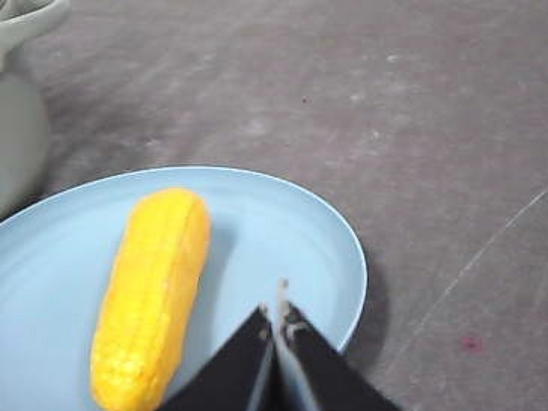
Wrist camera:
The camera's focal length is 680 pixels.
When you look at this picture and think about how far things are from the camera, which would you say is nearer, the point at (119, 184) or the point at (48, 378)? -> the point at (48, 378)
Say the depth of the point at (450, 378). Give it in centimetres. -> approximately 28.0 cm
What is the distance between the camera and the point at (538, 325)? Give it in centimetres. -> approximately 30.0 cm
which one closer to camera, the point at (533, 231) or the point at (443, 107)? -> the point at (533, 231)
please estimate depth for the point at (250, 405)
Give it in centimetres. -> approximately 9.4 cm
